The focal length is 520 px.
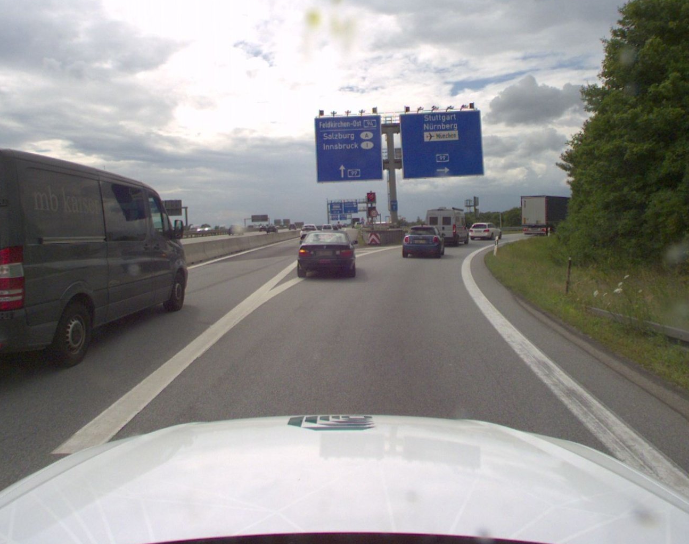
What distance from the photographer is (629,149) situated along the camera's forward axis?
583 inches

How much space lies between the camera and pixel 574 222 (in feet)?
76.1

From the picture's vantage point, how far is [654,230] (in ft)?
48.8

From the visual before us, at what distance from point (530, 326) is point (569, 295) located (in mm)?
1900

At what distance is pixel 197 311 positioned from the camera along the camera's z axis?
9.27 meters

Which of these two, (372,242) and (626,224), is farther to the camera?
(372,242)

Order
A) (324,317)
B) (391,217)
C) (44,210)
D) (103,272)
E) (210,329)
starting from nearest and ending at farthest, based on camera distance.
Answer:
(44,210) < (103,272) < (210,329) < (324,317) < (391,217)

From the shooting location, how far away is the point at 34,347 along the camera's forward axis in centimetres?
501

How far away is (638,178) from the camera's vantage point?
15726 mm

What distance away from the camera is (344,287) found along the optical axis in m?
12.5

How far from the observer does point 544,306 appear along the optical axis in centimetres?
924

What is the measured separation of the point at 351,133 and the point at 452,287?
33.8 meters

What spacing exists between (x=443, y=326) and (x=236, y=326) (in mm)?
3089

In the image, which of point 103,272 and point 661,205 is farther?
point 661,205

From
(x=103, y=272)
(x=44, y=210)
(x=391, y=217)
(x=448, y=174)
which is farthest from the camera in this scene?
(x=391, y=217)

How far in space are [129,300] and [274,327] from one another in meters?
2.08

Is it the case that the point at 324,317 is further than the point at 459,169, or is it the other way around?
the point at 459,169

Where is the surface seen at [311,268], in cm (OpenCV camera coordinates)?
(-91, -13, 1417)

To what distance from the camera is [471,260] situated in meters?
22.0

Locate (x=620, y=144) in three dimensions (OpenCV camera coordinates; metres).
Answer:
(8.15, -3.76, 15.36)

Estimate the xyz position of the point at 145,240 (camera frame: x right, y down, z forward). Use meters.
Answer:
(-3.07, -0.48, 7.82)

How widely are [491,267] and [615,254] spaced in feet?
13.5

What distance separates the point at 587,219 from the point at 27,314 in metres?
18.1
